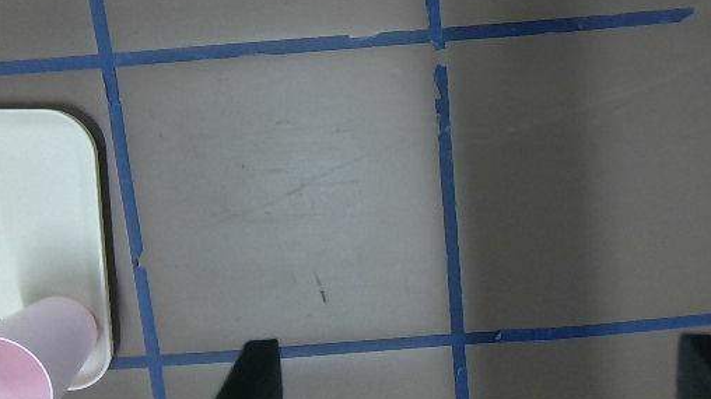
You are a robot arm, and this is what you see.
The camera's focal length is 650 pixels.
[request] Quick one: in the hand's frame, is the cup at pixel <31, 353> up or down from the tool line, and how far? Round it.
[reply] Shift 12 cm down.
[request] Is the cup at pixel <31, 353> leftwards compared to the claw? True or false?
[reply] True
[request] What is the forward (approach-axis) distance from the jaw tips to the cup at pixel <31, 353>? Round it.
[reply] Close to 25 cm.
